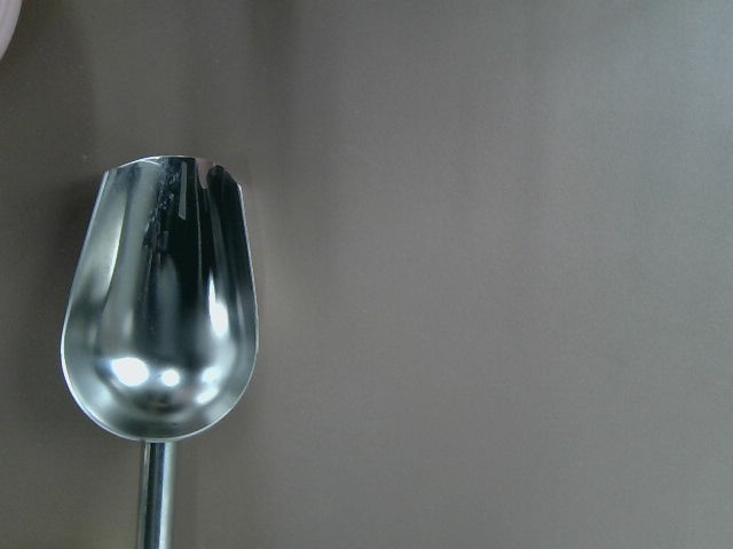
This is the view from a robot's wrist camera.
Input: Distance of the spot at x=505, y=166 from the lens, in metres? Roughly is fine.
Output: 0.31 m
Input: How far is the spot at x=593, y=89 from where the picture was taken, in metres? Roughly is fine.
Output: 0.30 m
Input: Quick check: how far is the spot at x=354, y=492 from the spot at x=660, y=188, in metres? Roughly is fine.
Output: 0.26 m
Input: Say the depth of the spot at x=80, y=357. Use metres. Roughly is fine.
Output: 0.27 m
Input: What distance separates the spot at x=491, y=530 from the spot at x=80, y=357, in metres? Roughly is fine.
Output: 0.27 m
